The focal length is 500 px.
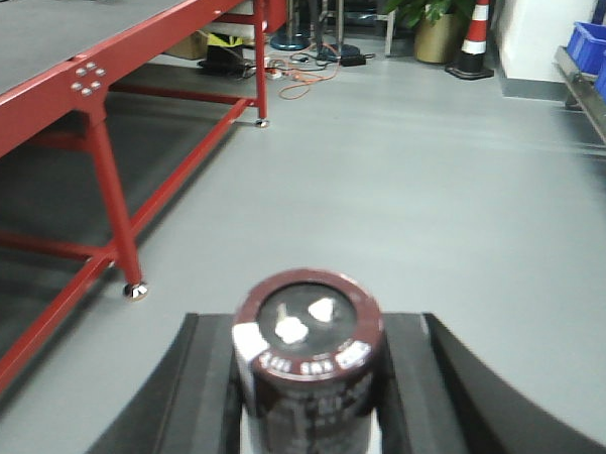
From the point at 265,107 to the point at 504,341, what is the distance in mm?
1695

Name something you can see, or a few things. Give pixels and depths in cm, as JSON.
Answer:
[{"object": "cylindrical capacitor", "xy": [307, 392], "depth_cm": 9.5}]

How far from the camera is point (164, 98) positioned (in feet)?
9.529

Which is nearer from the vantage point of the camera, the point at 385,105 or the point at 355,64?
the point at 385,105

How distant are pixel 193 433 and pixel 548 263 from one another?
1.898 meters

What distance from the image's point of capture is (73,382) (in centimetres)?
136.2

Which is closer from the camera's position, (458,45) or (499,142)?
(499,142)

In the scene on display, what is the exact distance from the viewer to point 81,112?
3.970ft

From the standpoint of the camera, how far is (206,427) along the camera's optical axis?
8.6 cm

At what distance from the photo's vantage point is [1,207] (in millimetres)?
2023

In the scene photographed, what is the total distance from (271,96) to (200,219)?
1.250 meters

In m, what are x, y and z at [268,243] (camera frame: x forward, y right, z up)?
(1.841, -0.127, -0.061)

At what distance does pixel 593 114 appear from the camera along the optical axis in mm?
2109

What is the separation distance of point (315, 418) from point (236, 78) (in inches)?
127.40

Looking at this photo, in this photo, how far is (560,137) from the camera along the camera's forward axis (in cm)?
253.8

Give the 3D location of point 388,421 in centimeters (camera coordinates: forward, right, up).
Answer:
(10.0, 1.7, -3.8)

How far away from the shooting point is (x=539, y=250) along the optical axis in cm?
181.8

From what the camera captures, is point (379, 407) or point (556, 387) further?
point (556, 387)
